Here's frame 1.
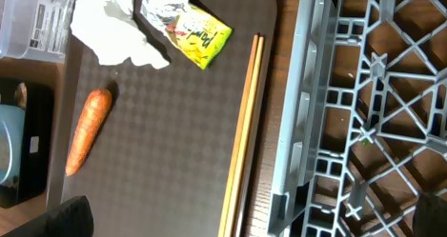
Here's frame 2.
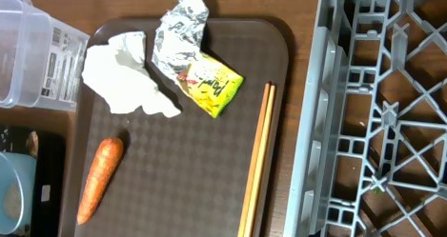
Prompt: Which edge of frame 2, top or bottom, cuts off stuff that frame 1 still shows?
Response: Bottom

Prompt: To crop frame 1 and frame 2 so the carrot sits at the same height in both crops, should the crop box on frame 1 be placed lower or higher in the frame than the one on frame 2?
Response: Higher

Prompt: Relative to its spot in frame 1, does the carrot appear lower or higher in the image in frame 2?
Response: Lower

